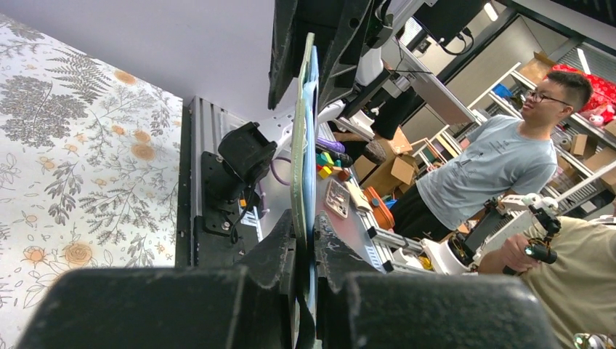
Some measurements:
Distance from the surface at x=431, y=143 to the surface at x=362, y=81 in millimetres? Format: JSON Answer: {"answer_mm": 3921}
Say the depth of the surface at x=524, y=46. (in millimetres) Format: JSON Answer: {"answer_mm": 3977}
how far the surface at x=56, y=111 from the surface at x=178, y=90
(in millimetres) Format: JSON Answer: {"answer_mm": 307}
Calculate the distance from the surface at x=524, y=46 to the surface at x=499, y=21. (in millimetres) Format: JSON Answer: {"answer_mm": 534}
Okay, how far behind the surface at x=56, y=111 does the surface at x=499, y=21 sit in millimetres? Format: JSON Answer: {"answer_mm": 3732}
Checking: how far is the surface at x=178, y=90 from my camera right now in millimetres? Format: JSON Answer: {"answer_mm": 753}
Checking: how far is the surface at x=431, y=143 from my camera right now in millimetres? Format: JSON Answer: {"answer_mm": 4246}
For this image, determine the depth of the surface at x=362, y=81. (in millimetres) Format: JSON Answer: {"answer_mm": 652}
